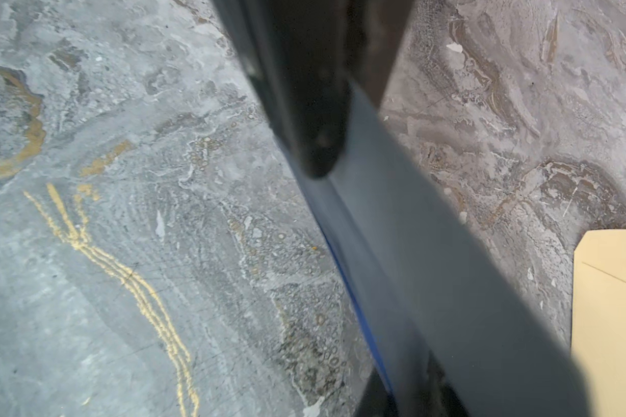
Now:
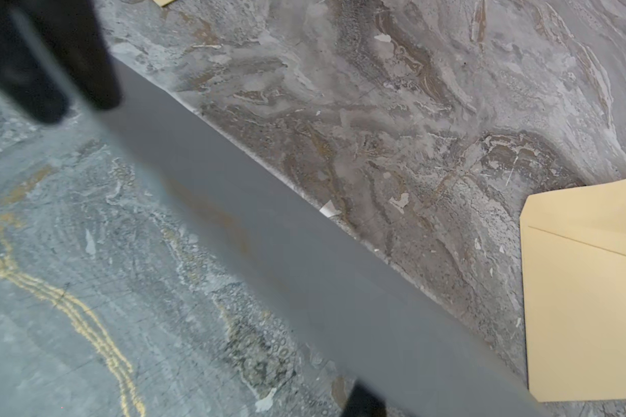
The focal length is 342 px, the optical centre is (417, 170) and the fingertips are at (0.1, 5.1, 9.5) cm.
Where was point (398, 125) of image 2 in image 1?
[463, 140]
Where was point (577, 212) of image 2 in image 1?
out of view
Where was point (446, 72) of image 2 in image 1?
[514, 91]
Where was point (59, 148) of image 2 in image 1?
[138, 124]
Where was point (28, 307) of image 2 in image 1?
[99, 282]
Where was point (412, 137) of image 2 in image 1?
[475, 155]
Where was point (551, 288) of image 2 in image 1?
[600, 329]
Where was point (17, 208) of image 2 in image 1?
[95, 180]
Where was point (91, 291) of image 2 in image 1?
[157, 274]
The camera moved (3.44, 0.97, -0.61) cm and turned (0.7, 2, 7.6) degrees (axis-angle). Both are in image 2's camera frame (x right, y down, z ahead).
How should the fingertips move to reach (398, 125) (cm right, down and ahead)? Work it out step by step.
Same point in image 1: (463, 140)
Lens distortion: small
Without the rotation = (463, 140) rotated by (-0.7, -2, -7.6) degrees = (447, 139)
Shift in x = 447 - 398 = 49 px
Pixels from centre = 447 - 417 = 30 px
Depth = (focal length * move right - pixels from centre * move ahead) / shift = (342 * 3.44 - 30 * (-0.61)) / 49 = (1176.48 - (-18.3)) / 49 = 1194.78 / 49 = 24.4 cm
Right of the camera ~ -1.3 cm
Down from the camera ~ -3.0 cm
Offset = (right, down, depth) - fingertips = (-1.3, -3.0, 24.4) - (0.1, 5.1, 9.5) = (-1.4, -8.1, 14.9) cm
Between the fingers? no
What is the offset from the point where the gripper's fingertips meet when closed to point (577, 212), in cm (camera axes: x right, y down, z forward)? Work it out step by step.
Same point in image 1: out of view, so can't triangulate
Estimated depth ~ 26.9 cm
Right of the camera ~ 12.6 cm
Down from the camera ~ 3.1 cm
Offset = (right, down, depth) - fingertips = (12.6, 3.1, 26.9) - (0.1, 5.1, 9.5) = (12.5, -2.0, 17.4) cm
Between the fingers? no
